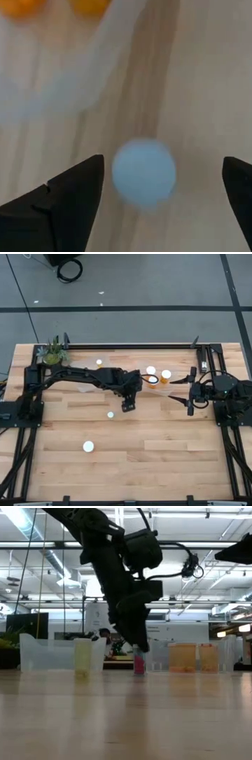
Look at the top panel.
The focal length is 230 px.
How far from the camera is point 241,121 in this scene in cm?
15.5

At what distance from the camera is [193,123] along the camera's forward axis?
0.522 feet

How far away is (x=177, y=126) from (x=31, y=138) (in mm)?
103

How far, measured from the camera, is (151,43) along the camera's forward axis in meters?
0.167

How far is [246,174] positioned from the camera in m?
0.082

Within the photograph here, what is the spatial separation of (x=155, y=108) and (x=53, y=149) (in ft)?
0.252

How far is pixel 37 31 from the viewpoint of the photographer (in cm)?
17.7

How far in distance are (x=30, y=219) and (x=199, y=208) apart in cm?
12.7

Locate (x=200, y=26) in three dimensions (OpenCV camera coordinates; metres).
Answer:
(0.054, -0.072, 0.165)

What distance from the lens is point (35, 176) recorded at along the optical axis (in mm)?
167

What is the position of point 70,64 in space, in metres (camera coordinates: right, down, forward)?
(-0.039, -0.044, 0.172)

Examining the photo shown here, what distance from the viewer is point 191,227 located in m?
0.153

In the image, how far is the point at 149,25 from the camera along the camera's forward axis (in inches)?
6.65

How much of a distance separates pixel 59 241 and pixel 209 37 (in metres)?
0.157

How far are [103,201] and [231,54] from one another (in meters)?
0.137

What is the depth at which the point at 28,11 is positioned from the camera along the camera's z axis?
17.8cm

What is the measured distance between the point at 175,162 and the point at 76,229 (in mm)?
96

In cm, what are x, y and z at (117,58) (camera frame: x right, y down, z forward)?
(-0.5, -4.9, 16.9)
